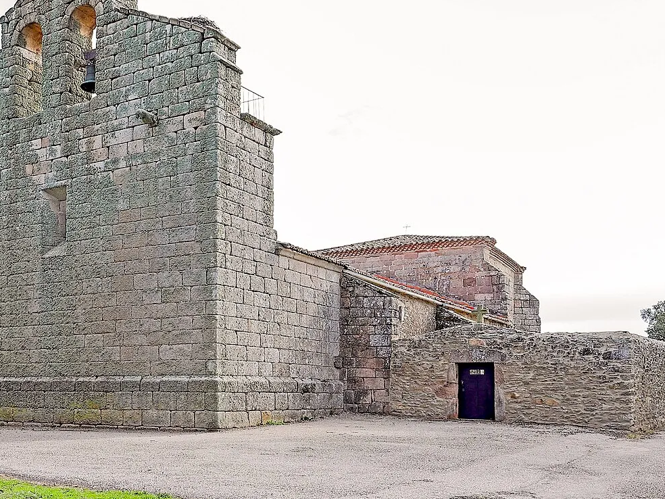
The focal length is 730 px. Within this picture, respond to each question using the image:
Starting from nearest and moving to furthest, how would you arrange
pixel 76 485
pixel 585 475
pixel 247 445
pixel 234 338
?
pixel 76 485 → pixel 585 475 → pixel 247 445 → pixel 234 338

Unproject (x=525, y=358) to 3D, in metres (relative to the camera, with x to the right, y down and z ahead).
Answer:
(3.92, 2.26, 15.75)

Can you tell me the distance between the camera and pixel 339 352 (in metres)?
17.6

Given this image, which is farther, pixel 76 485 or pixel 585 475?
pixel 585 475

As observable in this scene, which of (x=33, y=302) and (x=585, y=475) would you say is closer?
(x=585, y=475)

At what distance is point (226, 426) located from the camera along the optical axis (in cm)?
1306

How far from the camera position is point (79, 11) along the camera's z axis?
16136 millimetres

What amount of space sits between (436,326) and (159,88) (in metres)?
10.4

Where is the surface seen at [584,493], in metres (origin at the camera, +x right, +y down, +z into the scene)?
(2.37, 2.34, 7.29)

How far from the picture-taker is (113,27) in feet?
49.2

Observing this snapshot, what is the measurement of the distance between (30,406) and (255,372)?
4975 millimetres

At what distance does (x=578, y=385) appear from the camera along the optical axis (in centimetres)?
1515

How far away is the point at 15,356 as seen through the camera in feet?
50.6

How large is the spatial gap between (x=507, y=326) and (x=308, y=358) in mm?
11560

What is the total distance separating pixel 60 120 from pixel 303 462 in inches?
406

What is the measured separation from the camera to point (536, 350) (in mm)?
15708

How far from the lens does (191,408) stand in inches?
513

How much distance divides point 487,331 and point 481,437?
4074 mm

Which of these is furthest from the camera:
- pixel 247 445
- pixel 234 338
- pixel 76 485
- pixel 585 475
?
pixel 234 338

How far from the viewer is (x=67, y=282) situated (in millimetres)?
14869

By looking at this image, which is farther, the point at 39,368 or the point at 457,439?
the point at 39,368

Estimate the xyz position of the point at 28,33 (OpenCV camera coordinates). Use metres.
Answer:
(-7.28, -5.18, 16.79)

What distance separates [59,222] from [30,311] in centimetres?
207
